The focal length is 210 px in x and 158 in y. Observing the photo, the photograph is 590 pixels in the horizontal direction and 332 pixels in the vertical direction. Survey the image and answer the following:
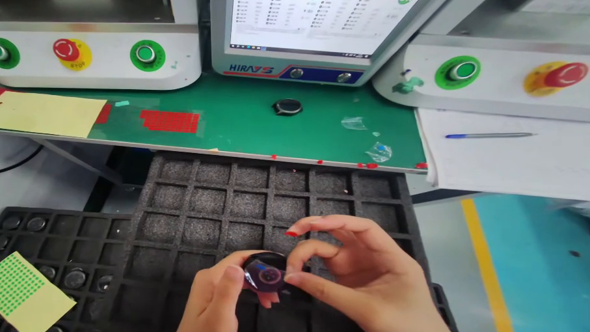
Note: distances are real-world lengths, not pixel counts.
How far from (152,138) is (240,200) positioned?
205 mm

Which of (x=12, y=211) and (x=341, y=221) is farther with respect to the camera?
(x=12, y=211)

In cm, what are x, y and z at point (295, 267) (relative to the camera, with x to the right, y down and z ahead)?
(0.1, 10.4, 16.4)

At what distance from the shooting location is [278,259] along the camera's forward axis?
0.184 meters

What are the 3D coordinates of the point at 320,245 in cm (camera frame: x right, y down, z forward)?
(2.1, 9.0, 19.1)

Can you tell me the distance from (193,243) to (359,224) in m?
0.244

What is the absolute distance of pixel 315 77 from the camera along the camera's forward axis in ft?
1.402

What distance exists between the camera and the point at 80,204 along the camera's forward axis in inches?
22.45

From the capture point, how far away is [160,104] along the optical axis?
335mm

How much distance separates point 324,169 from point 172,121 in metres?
0.289

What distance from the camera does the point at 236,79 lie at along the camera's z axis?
1.390 ft

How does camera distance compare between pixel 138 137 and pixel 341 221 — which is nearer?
pixel 341 221

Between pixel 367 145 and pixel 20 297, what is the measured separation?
763 millimetres

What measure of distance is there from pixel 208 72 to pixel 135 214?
1.291 feet

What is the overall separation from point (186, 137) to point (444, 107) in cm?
44.6

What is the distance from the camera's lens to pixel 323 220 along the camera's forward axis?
167 mm

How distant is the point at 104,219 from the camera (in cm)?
34.8

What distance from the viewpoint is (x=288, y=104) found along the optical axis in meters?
0.396

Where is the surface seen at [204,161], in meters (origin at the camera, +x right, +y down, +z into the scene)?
(-0.155, -0.015, 0.346)

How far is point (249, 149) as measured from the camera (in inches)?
13.45
